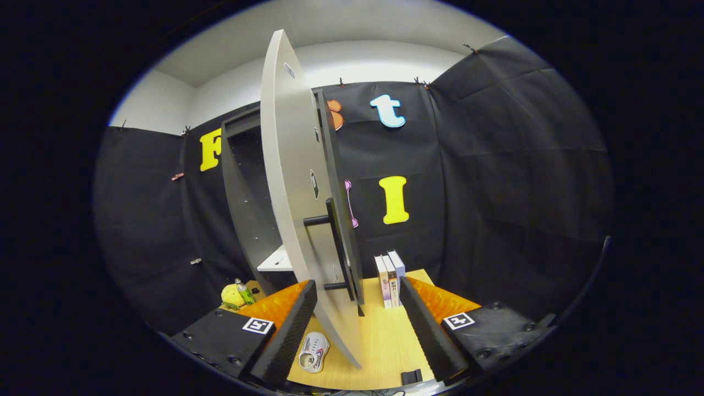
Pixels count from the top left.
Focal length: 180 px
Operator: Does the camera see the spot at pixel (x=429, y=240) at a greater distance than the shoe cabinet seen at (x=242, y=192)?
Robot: Yes.
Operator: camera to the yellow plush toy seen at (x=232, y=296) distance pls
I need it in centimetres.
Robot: Around 59.3 centimetres.
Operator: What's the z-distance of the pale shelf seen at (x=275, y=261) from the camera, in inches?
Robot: Around 23.0 inches.
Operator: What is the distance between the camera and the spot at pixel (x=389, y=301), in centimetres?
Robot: Around 59.9 centimetres.
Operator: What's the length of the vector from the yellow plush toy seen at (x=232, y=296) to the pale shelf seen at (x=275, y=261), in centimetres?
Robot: Around 39.1 centimetres.
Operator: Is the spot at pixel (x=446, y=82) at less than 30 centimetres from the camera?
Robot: No.
